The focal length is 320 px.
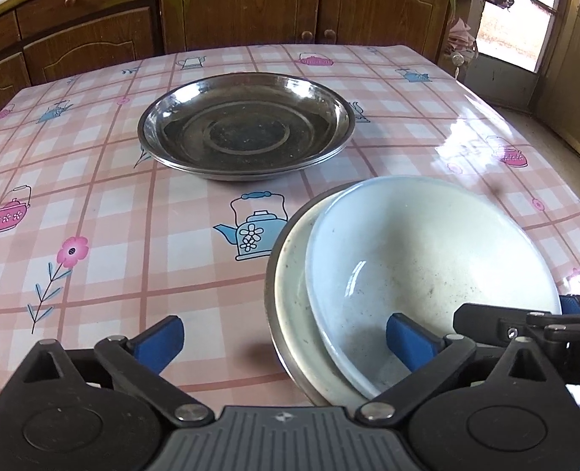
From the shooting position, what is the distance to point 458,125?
0.360 m

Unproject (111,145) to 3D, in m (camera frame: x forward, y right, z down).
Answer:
(0.292, -0.192, -0.099)

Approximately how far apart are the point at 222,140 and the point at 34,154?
247 millimetres

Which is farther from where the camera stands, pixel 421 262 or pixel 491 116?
pixel 491 116

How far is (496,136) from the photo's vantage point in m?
0.354

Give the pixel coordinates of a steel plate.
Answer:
(273, 317)

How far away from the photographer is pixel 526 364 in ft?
0.232

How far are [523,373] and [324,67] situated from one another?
0.493 meters

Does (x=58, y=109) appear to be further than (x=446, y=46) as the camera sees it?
No

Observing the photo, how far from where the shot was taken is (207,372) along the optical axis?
15.7 cm

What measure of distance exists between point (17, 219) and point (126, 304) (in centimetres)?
17.3

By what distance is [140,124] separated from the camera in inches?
10.18

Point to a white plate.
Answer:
[292, 287]

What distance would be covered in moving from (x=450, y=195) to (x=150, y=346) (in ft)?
0.523

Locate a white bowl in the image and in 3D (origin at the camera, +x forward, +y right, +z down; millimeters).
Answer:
(414, 253), at (160, 67, 9)

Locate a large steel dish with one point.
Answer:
(244, 126)

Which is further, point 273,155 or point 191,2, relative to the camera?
point 191,2

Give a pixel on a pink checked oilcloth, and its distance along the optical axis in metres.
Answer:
(97, 211), 0.230 metres

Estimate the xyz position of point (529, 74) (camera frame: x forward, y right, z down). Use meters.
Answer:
(1.423, 1.573, -1.075)

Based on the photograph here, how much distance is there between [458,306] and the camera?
0.148 m

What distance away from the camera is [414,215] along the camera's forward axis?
0.158m

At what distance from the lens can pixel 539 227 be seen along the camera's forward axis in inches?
9.78
